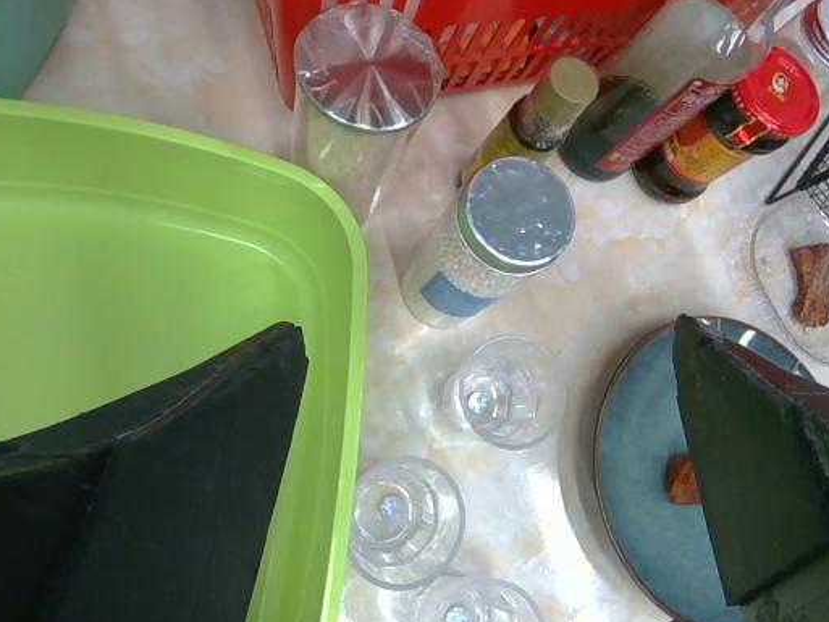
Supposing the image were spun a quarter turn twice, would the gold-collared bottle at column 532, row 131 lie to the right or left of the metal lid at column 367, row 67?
Left.
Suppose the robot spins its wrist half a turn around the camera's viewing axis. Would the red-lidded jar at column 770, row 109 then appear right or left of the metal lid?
Left.
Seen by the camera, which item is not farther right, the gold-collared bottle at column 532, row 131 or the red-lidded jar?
The gold-collared bottle.
